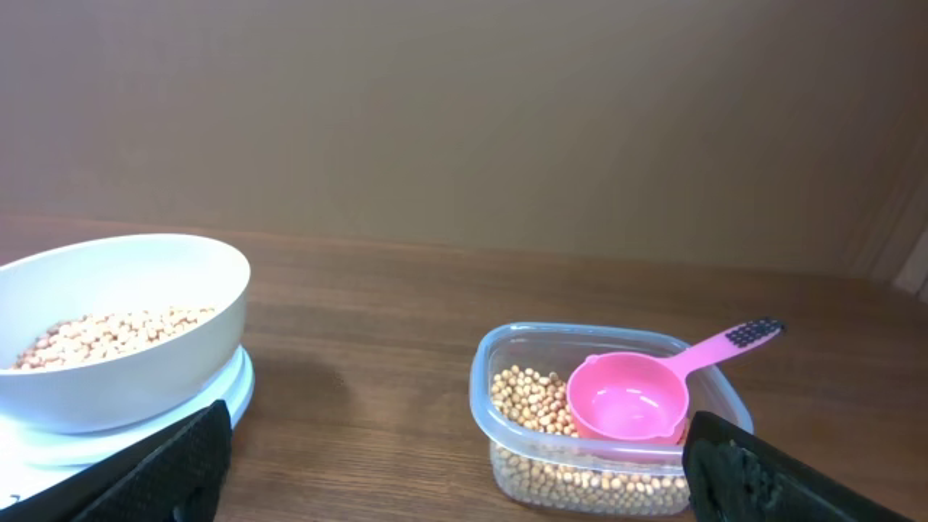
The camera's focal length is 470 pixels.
Robot, is the scale at (44,457) under 20cm from your finger tips? Yes or no?
no

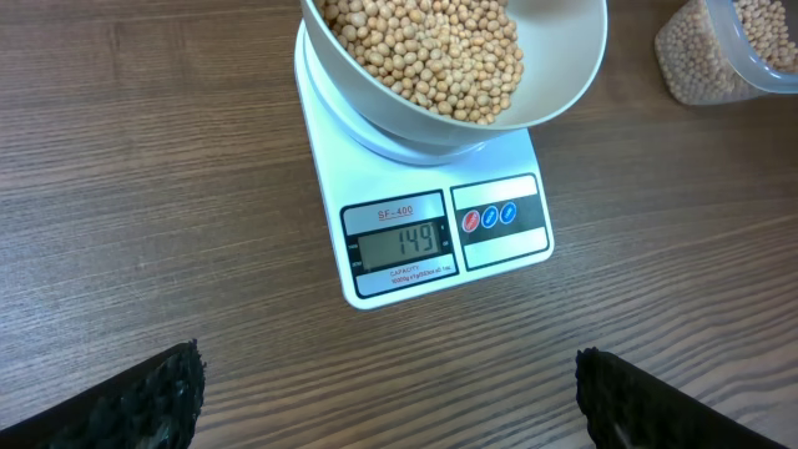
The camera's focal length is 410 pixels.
Robot, is the scale at (439,222) under 29cm from your finger tips? Yes or no?
yes

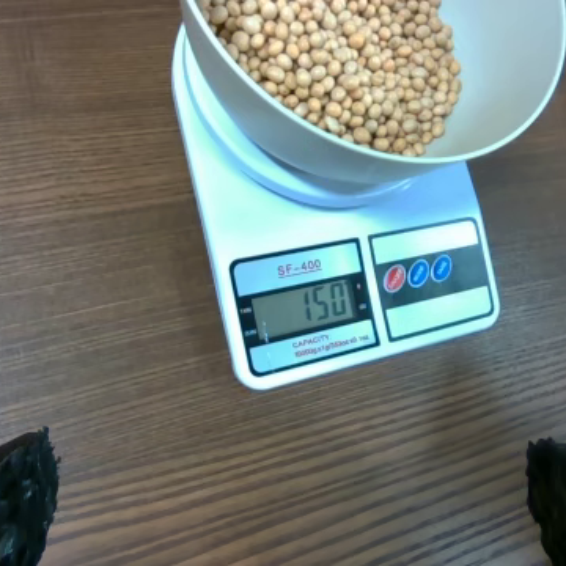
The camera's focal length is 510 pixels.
Robot, is the scale at (354,275) under 8cm from your finger tips? Yes or no?
no

